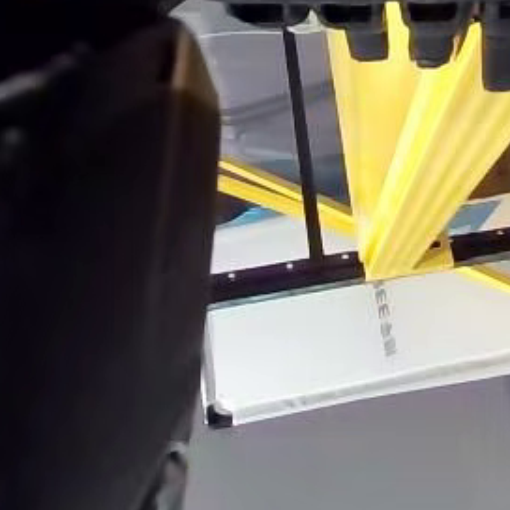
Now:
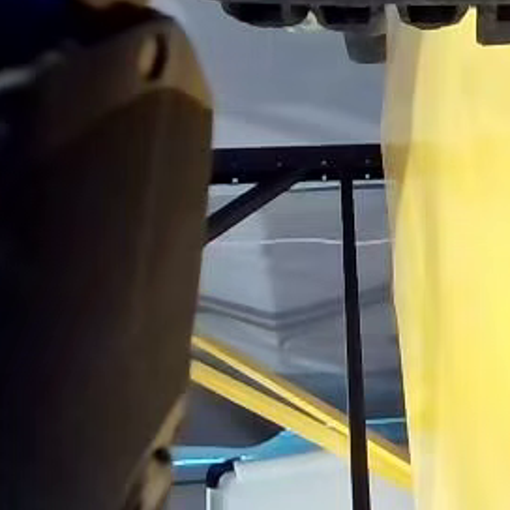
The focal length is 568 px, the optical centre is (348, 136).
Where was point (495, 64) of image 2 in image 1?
out of view
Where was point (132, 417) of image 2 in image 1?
on the gripper
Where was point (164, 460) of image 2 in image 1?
on the gripper
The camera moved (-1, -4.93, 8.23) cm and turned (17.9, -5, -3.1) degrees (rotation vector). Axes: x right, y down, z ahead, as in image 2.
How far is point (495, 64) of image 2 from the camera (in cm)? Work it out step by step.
In image 1: out of view, so can't triangulate
Estimated depth ≈ 24.6 cm
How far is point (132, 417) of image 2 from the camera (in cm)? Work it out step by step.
In image 1: it moves with the camera, so can't triangulate
Estimated depth ≈ 6.1 cm
